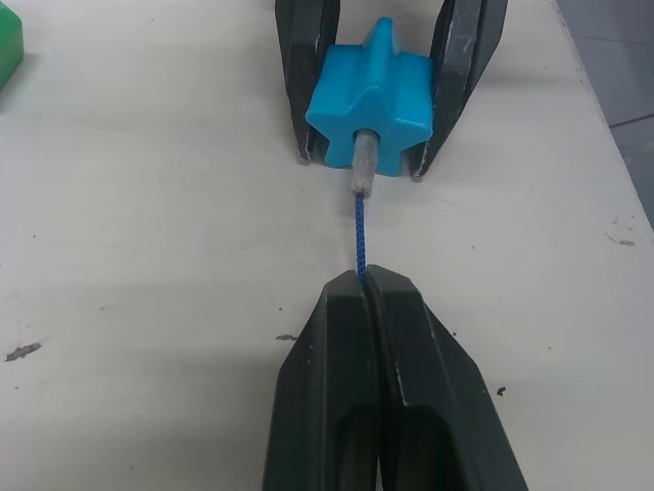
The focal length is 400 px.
Input: From where this photo was taken, how far away is pixel x=609, y=214? Reply in plain English.
Output: About 116 millimetres.
Input: How far back from the lens is pixel x=94, y=318? Reply in plain English.
Output: Its depth is about 97 millimetres.
Input: I wonder if pixel x=169, y=142 is further away from the camera than pixel x=465, y=59. Write 1 for yes and 0 for no.
Output: 1
Input: What's the spatial distance between pixel x=169, y=142 and pixel x=465, y=59? Reply in plain English.
Output: Roughly 88 millimetres.
